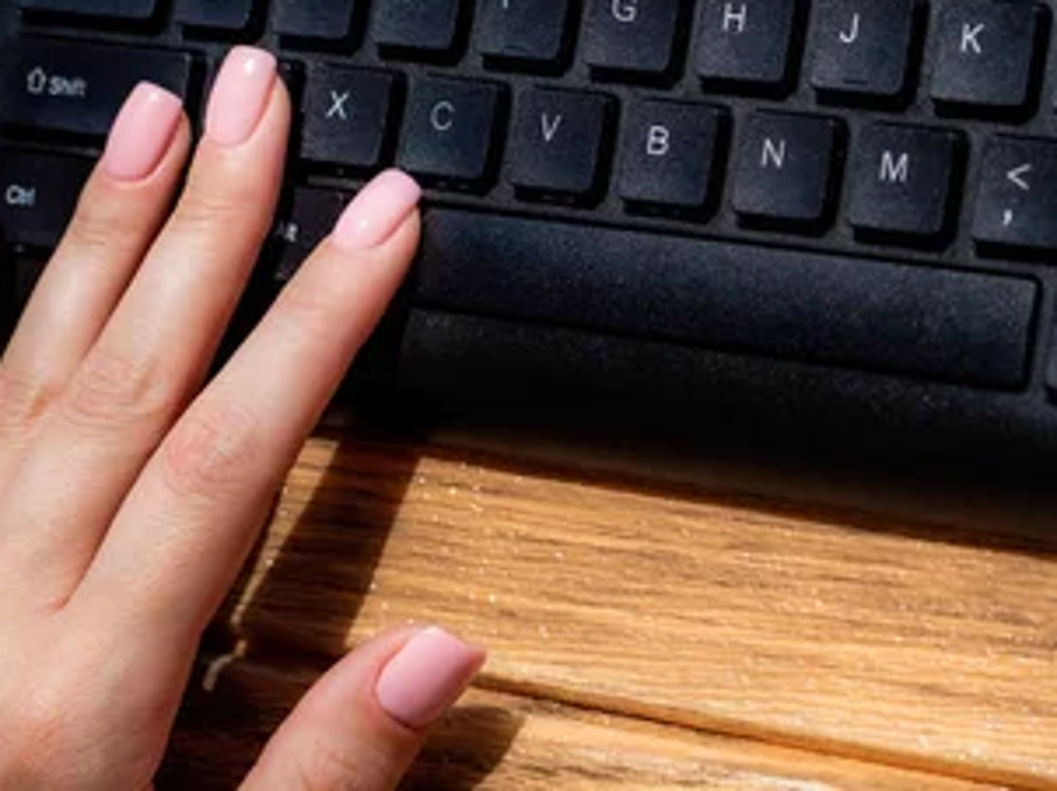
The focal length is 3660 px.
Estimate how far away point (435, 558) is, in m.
0.57
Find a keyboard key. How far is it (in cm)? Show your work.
Position in the image: (733, 299)
Endpoints: (425, 257), (1027, 334)
Span in the image = sqrt((1027 - 425)**2 + (334 - 257)**2) = 607 px
Actual span ~ 8.9 cm
Distance from the camera = focal length * actual span / span in the image = 3660 * 8.9 / 607 = 53.7 cm
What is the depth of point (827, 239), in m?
0.53
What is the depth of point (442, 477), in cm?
57.3
